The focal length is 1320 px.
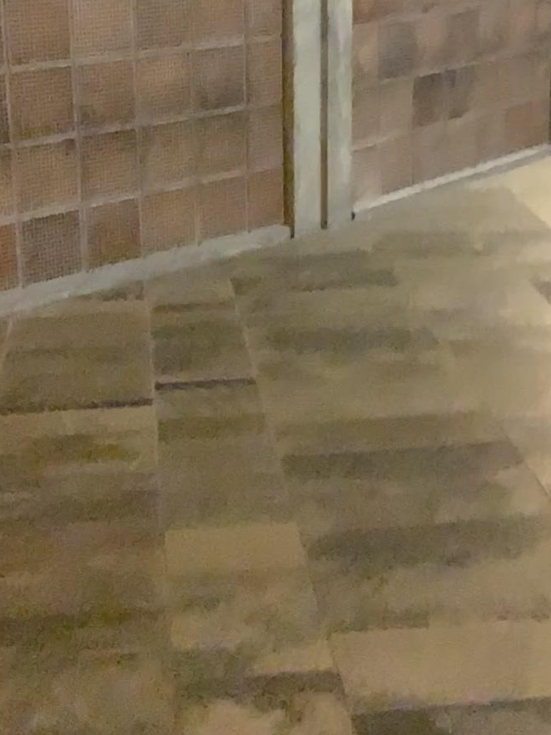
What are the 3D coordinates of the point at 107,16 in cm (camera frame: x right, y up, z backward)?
(-58, 121, -447)

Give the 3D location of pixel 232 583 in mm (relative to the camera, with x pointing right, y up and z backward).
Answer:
(-90, -446, -2809)

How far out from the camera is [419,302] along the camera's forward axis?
446 centimetres

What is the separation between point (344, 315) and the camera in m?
4.35

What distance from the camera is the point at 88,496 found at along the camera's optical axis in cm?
318

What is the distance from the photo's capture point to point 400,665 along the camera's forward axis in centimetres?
254

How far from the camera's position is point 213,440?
347 centimetres

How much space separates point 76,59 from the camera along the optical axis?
444cm

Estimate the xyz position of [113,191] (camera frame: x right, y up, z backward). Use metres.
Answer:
(-0.58, 0.63, -4.70)

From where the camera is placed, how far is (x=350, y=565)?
2.88m

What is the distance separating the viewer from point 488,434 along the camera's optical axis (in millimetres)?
3486

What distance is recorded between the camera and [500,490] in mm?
3189
